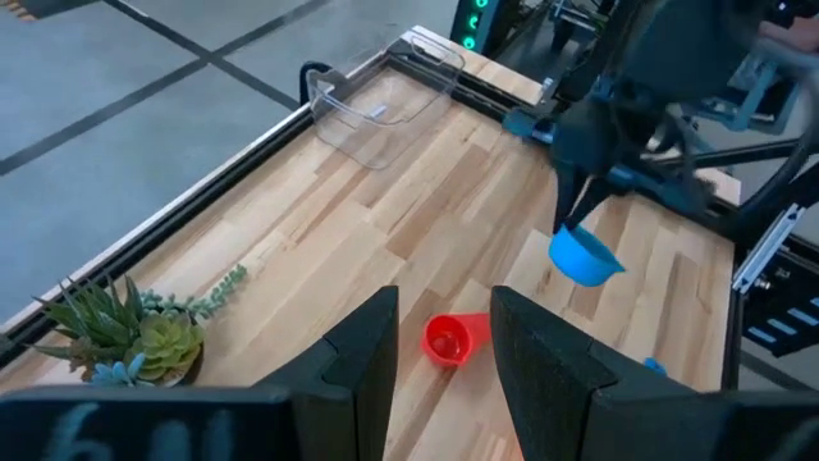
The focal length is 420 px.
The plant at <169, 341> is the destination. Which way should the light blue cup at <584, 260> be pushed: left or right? left
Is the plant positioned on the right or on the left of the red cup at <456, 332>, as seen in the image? left
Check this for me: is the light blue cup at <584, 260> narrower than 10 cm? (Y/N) Y
